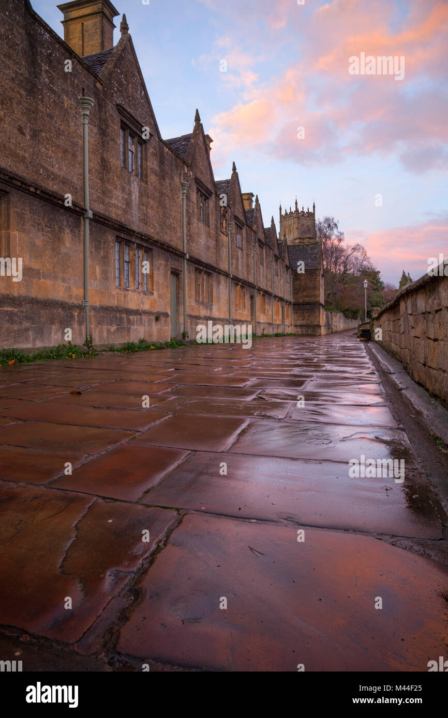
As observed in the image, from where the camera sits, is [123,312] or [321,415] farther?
[123,312]

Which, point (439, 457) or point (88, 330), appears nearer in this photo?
point (439, 457)

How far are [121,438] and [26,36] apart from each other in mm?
9123

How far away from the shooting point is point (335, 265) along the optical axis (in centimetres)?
6097

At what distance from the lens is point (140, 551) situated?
129 centimetres

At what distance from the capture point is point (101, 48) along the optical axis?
13.4 m

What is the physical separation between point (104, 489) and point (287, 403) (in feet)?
7.13

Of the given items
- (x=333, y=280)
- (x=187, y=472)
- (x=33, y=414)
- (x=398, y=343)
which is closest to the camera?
(x=187, y=472)

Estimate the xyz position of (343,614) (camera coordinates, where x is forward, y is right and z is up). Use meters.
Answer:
(1.04, 0.31, -0.66)

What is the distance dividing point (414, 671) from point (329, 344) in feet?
51.0

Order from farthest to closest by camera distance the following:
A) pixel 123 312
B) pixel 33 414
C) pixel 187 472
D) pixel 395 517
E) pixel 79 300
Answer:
pixel 123 312
pixel 79 300
pixel 33 414
pixel 187 472
pixel 395 517

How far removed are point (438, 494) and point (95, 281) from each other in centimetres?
947

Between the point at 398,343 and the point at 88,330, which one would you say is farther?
the point at 88,330

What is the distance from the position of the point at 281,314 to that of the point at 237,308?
43.4 ft

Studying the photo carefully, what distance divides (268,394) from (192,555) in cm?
286

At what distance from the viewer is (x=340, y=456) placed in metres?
2.17

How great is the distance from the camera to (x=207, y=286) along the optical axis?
17938 mm

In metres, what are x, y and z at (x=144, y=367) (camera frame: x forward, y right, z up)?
(6.55, -1.31, -0.14)

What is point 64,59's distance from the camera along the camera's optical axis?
28.9 ft

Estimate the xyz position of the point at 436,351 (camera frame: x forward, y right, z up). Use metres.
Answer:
(3.40, 1.80, 0.06)

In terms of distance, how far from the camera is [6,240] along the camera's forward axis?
24.4 ft

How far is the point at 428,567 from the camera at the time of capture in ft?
3.99

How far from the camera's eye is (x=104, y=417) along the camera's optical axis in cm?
305
